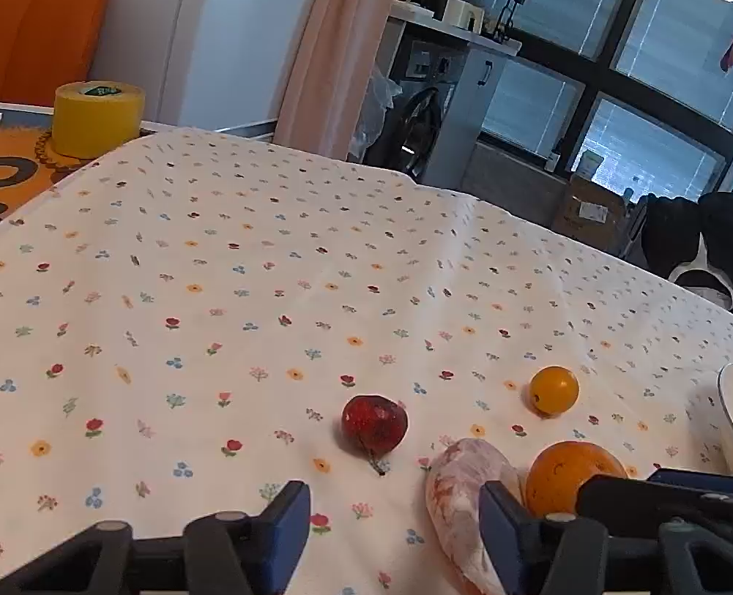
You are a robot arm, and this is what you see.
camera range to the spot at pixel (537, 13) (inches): 98.2
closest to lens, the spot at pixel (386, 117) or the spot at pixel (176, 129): spot at pixel (176, 129)
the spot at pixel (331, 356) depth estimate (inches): 10.2
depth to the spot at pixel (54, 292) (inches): 9.2
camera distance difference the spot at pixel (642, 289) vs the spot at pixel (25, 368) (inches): 11.9
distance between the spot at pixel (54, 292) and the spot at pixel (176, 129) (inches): 11.3
